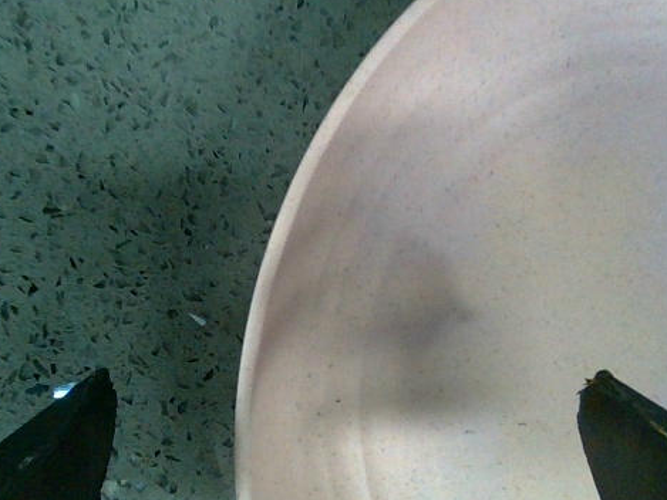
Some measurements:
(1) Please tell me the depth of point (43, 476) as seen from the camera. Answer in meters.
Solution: 0.070
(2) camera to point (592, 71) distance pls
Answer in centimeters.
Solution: 13.9
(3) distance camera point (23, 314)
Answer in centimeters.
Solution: 10.9
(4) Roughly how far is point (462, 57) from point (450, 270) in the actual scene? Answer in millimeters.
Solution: 45
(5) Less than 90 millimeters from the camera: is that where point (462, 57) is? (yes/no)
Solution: No
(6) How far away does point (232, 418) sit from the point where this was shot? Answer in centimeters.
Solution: 11.9
